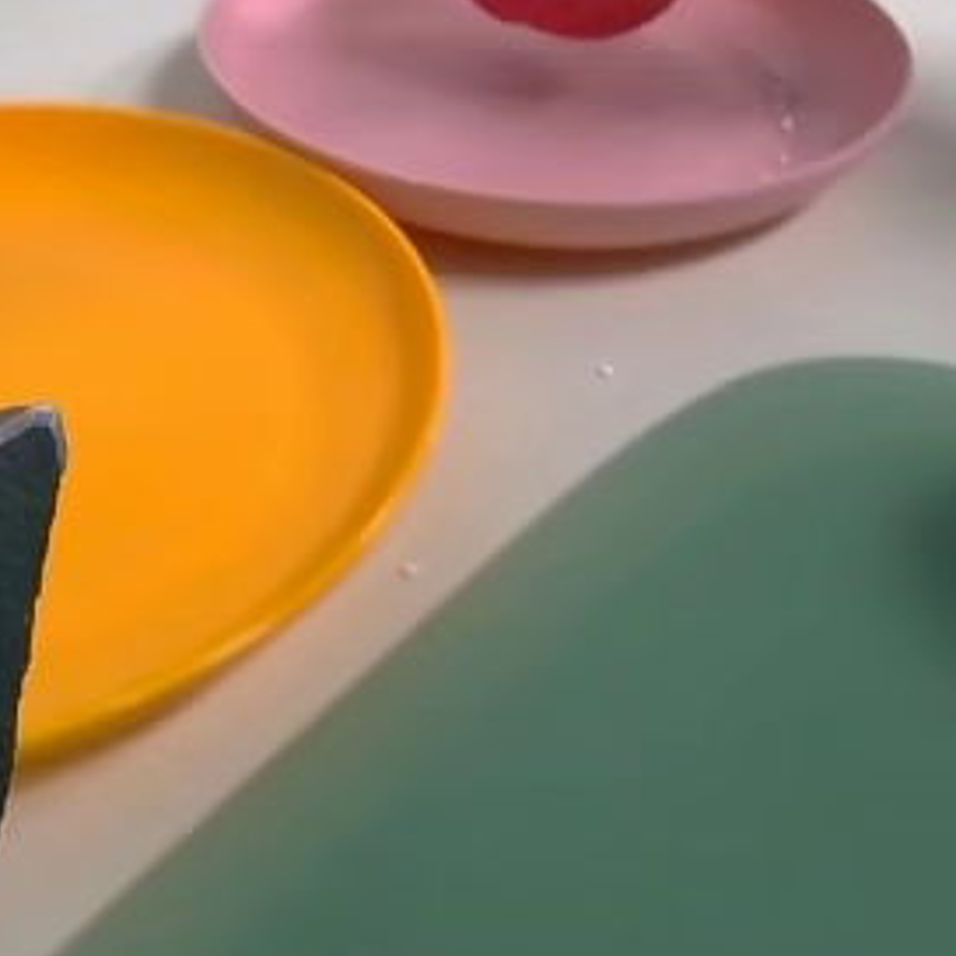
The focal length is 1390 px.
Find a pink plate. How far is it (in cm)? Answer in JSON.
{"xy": [691, 127], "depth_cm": 36.2}
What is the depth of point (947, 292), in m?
0.31
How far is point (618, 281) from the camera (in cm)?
31.5
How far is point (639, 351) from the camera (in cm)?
29.5
